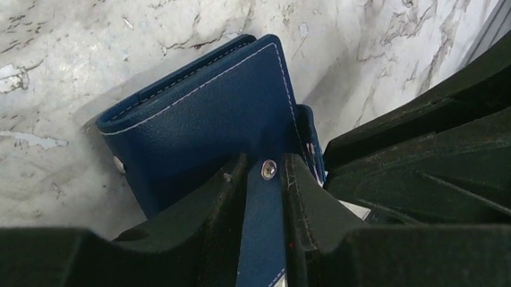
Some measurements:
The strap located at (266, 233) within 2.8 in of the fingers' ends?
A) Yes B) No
A)
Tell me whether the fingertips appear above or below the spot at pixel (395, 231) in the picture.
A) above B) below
A)
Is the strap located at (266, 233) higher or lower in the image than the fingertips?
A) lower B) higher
A)
